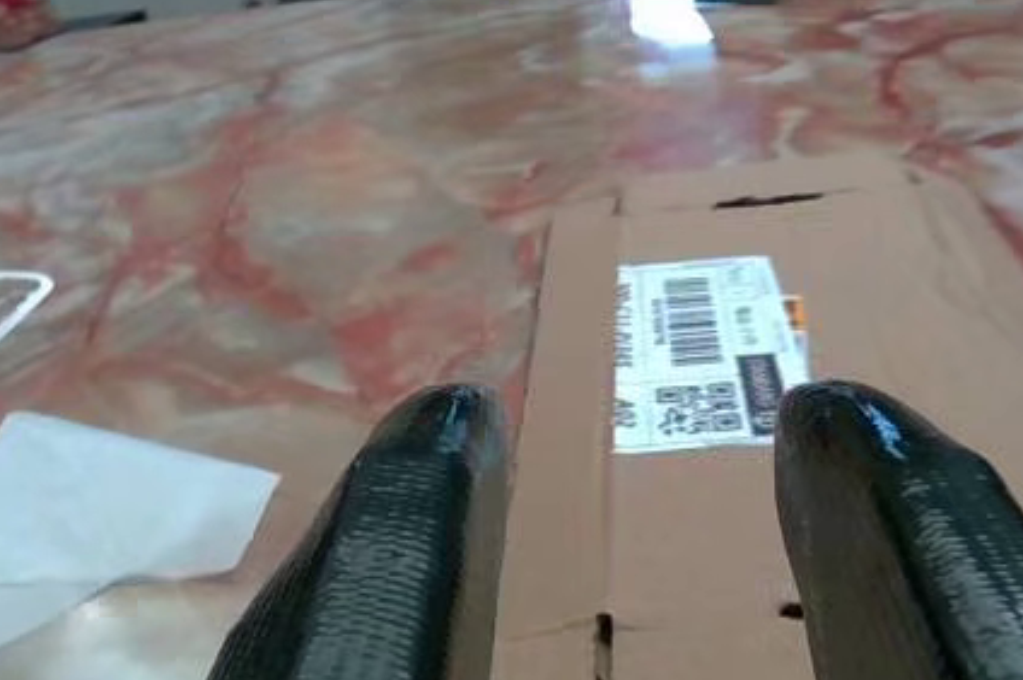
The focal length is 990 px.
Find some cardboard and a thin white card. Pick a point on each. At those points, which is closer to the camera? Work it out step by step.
Cardboard: pixel (650, 594), depth ≈ 19.6 cm
Thin white card: pixel (710, 353), depth ≈ 26.9 cm
Depths: 19.6 < 26.9
Closer: cardboard
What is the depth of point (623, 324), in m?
0.289
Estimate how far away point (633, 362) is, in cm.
27.0
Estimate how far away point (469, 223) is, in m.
0.398
